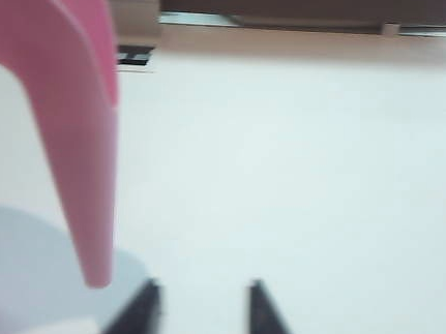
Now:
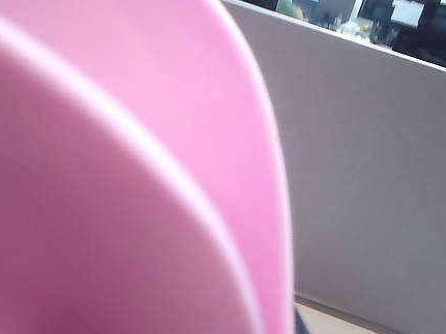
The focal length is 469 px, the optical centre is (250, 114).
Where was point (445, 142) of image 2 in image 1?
out of view
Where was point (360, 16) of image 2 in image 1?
out of view
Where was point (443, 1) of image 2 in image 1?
out of view
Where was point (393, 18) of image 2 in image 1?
out of view
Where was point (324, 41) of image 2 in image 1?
out of view
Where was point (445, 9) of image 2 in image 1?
out of view
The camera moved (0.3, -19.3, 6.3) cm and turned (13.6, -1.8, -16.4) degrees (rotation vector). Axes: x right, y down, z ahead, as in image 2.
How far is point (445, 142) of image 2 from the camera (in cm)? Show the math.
In image 1: out of view, so can't triangulate
Depth ≈ 48.8 cm
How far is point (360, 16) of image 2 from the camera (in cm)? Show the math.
In image 1: out of view, so can't triangulate
Depth ≈ 357.5 cm
